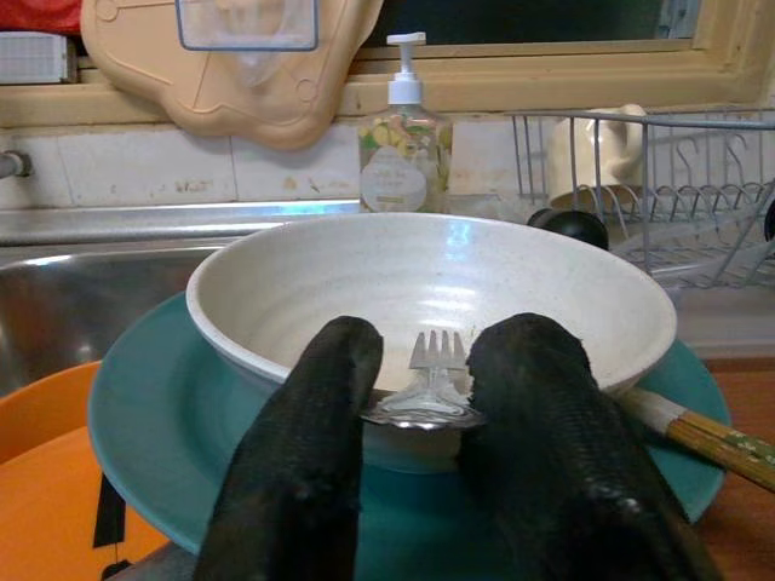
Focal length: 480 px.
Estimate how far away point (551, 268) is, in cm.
21.4
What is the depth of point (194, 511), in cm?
12.6
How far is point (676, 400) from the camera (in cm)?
16.7
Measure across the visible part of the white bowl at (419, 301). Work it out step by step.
Physical size ≈ 15.4 cm
Endpoints: (188, 304), (669, 299)
Size in pixels = √((669 − 188)² + (304 − 299)²) = 481 px
